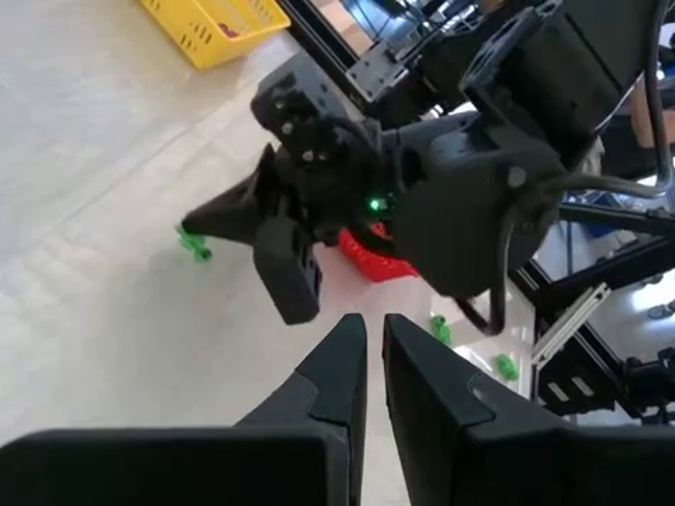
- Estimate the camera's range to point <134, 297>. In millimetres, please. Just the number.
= 307
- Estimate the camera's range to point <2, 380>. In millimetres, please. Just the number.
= 240
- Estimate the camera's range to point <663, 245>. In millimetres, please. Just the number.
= 554
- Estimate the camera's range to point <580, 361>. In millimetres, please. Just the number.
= 736
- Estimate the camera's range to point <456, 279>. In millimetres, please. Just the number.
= 235
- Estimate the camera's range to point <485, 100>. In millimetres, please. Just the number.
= 223
